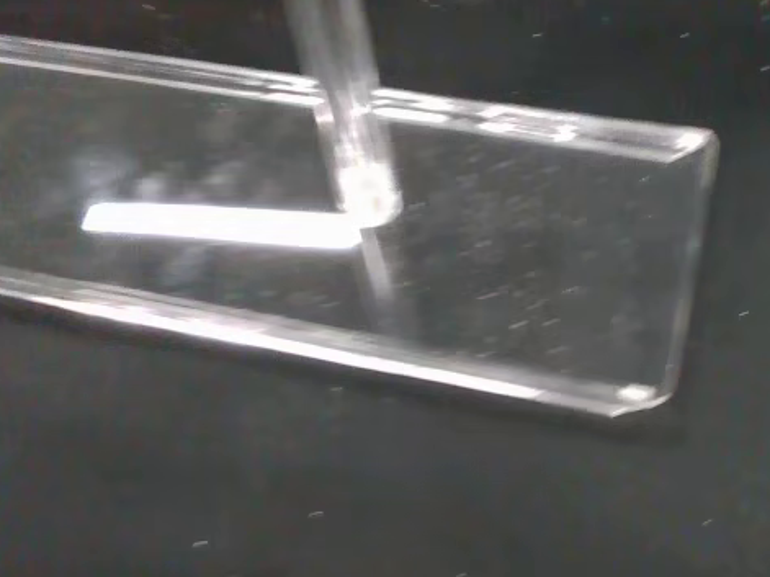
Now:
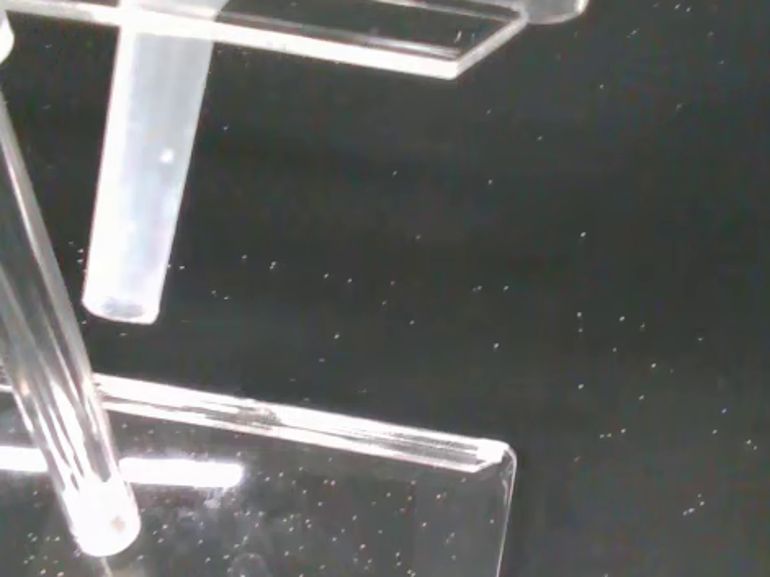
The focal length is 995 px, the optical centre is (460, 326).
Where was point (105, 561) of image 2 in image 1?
[371, 231]
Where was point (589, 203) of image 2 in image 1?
out of view
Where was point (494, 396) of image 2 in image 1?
[693, 94]
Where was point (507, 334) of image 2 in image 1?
[707, 37]
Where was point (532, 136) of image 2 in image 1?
out of view
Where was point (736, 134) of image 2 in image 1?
out of view
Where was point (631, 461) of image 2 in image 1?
out of view
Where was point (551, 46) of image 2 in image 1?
out of view
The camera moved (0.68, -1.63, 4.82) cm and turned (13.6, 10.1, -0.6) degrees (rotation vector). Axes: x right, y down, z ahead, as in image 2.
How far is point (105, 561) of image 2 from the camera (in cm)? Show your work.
Same point in image 1: (371, 231)
Lens distortion: small
Without the rotation = (371, 231) rotated by (-13.6, -10.1, 0.6) degrees = (187, 468)
Parallax in y = 468 − 561 = -93 px
Pixels from centre = 468 − 326 = 142 px
Depth = (focal length × move down − pixels from centre × move ahead) / parallax = (995 × (-1.63) − 142 × 4.82) / (-93) = (-1621.85 − 684.44) / (-93) = -2306.29 / (-93) = 24.8 cm
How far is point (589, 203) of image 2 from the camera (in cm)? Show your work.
Same point in image 1: out of view, so can't triangulate
Depth ≈ 37.1 cm
